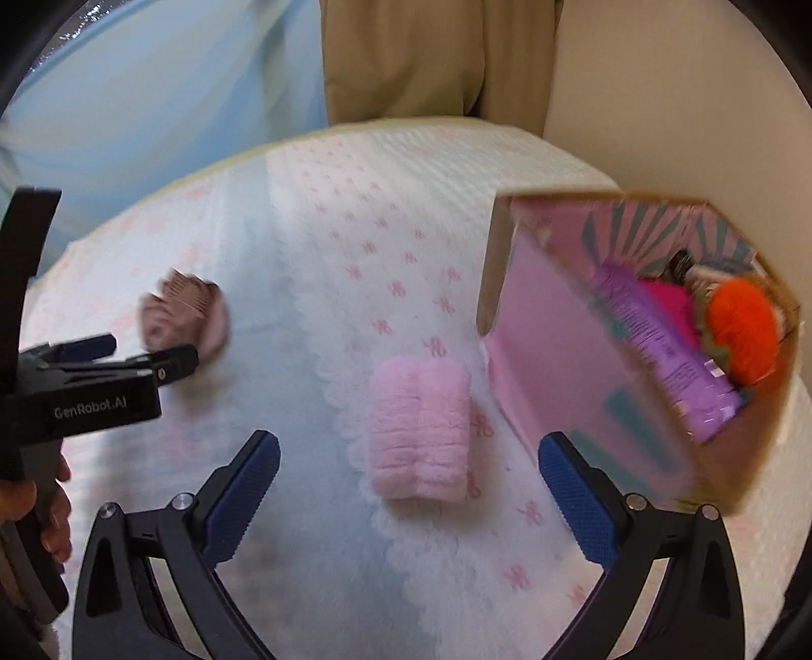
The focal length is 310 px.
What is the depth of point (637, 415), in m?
0.082
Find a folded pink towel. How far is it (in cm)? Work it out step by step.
Position in the image: (418, 426)
Edges: (369, 426), (472, 431)
Size in pixels = √((472 − 369)² + (431 − 426)²) = 103 px
Actual size ≈ 5.0 cm
Distance = focal length × actual size / size in pixels = 310 × 5.0 / 103 = 15.0 cm
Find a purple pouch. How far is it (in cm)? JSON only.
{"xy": [665, 350], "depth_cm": 15.0}
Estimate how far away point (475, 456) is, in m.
0.164
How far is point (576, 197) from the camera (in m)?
0.147
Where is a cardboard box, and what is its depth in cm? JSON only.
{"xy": [500, 264], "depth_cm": 15.0}
